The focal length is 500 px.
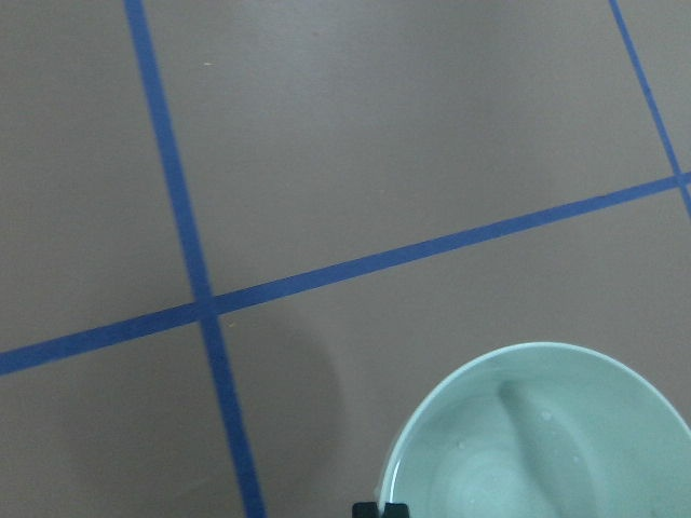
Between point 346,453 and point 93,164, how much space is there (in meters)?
0.206

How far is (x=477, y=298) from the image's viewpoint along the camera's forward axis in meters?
0.328

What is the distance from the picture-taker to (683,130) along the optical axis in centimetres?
43.6

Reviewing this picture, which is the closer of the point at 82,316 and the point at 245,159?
the point at 82,316

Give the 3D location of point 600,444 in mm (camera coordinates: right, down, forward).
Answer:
(107, 77, 210)

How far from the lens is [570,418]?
21.4 cm

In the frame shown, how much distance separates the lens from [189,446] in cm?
25.2

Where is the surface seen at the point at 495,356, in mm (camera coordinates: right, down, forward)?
(58, 37, 193)

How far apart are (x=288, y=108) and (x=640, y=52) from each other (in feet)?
1.082

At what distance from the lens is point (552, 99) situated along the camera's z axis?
15.13 inches

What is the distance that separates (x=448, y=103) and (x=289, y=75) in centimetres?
11.3

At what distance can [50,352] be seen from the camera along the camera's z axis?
238 mm

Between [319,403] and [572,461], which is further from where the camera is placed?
[319,403]

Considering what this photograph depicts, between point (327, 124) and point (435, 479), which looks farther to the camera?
point (327, 124)

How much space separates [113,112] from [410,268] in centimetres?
19.1

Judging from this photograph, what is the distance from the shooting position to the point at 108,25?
0.898 ft

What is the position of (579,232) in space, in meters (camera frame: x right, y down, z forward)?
(0.173, -0.021, 0.371)

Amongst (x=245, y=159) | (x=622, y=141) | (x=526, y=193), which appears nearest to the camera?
(x=245, y=159)

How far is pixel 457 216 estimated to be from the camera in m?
0.334

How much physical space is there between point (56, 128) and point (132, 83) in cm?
4.6

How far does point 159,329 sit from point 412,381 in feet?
0.485

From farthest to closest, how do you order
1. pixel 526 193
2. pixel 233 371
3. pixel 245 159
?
1. pixel 526 193
2. pixel 245 159
3. pixel 233 371

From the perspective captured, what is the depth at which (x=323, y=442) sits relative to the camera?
0.906 ft
